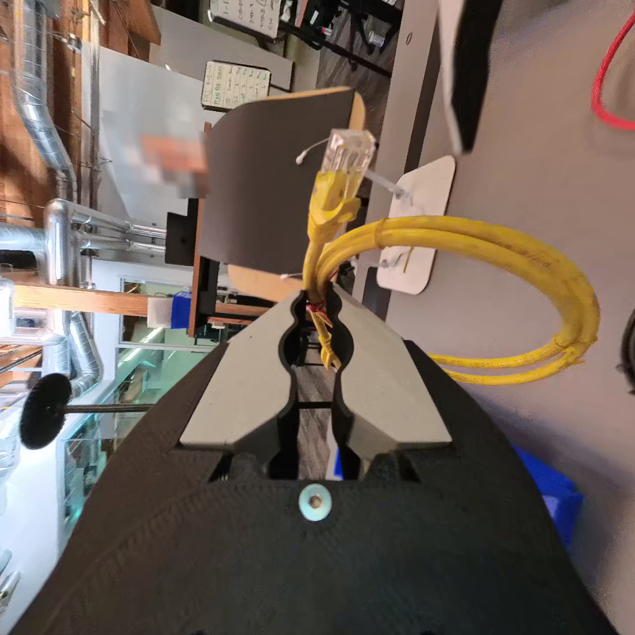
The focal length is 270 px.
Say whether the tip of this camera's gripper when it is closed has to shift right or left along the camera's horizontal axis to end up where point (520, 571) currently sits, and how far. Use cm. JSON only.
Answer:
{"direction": "right", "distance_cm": 3.1}

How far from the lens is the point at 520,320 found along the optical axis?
0.992ft

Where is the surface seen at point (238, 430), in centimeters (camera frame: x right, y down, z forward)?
(-2.0, 2.8, 6.6)

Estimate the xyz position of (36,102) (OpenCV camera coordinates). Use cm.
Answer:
(-238.8, -183.1, 226.7)

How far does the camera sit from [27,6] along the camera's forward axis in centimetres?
211.4

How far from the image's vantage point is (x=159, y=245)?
407.3cm

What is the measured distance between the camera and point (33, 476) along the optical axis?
254.5 cm

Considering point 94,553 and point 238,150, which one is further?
point 238,150

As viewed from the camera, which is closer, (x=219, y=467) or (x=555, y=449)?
(x=219, y=467)

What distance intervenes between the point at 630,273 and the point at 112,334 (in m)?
4.56

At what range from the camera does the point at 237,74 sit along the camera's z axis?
1.34 metres

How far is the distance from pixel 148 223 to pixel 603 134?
4863 millimetres

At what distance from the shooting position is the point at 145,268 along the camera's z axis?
141.17 inches

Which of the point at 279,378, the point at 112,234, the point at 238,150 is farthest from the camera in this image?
the point at 112,234

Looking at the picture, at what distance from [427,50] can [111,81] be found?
5.00 meters

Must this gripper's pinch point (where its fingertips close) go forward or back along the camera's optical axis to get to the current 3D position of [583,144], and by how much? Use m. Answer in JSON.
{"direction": "forward", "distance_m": 0.110}

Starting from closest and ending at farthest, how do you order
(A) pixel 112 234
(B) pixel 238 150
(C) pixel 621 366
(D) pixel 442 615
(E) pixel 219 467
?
(D) pixel 442 615
(E) pixel 219 467
(C) pixel 621 366
(B) pixel 238 150
(A) pixel 112 234

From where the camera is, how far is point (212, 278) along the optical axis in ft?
5.46

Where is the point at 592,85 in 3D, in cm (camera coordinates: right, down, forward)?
(26.7, -22.6, 25.9)

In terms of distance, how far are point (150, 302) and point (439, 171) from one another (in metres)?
1.59

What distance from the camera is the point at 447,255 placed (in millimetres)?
414

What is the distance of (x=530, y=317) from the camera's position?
292 mm

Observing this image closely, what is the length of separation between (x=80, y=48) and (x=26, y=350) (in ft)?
10.56

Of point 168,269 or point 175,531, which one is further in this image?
point 168,269

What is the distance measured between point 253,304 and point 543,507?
425.3 cm

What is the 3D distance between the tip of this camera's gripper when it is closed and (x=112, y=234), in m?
4.61

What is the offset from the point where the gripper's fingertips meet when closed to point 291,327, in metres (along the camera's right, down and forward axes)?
(-0.010, 0.019, -0.050)
